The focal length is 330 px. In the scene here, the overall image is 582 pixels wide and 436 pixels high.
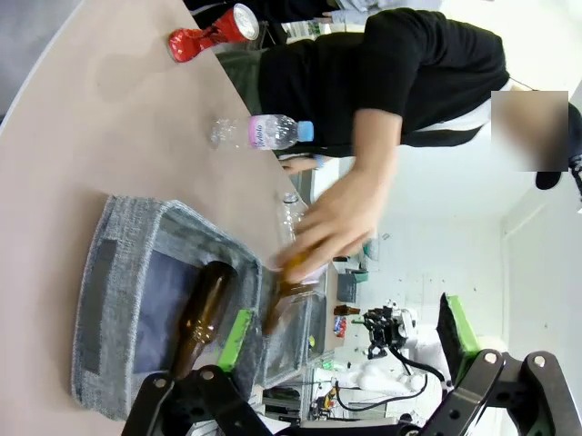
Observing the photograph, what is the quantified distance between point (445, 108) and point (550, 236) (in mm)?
2552

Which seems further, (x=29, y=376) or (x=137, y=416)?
(x=29, y=376)

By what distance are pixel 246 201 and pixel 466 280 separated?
328.2cm

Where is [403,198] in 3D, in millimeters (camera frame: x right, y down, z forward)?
(1178, -264, 3357)

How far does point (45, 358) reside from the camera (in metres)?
0.225

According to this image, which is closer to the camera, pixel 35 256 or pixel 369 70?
pixel 35 256

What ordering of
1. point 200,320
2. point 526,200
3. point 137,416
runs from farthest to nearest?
point 526,200
point 200,320
point 137,416

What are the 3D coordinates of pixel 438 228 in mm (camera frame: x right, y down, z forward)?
(1653, 57, 3473)

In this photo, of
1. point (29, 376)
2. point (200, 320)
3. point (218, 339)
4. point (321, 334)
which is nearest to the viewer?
point (29, 376)

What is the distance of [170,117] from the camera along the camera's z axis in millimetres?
418

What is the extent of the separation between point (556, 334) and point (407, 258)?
5.980ft

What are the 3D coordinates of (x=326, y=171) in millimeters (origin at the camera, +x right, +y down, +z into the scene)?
(161, -248, 1548)

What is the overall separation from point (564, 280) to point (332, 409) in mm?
2134

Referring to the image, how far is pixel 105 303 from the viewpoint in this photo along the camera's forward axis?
0.864 feet

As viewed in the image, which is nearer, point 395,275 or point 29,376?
point 29,376

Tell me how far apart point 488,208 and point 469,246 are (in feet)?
1.567

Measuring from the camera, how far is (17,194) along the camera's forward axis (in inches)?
8.19

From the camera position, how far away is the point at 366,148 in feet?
1.380

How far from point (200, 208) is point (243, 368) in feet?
1.395

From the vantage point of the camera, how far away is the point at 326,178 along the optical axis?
1.572 m

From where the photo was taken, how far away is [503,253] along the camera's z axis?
3.167 m

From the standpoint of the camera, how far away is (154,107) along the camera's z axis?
15.06 inches

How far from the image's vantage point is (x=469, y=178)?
284.2cm
